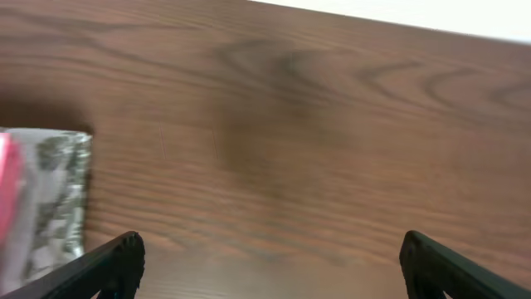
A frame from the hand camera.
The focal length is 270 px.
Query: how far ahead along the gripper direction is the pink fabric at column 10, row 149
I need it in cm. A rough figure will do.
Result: Roughly 13 cm
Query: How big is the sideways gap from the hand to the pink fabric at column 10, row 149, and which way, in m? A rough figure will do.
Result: 0.21 m to the left
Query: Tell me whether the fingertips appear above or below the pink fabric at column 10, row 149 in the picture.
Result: Below
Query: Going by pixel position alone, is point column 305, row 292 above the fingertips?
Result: No
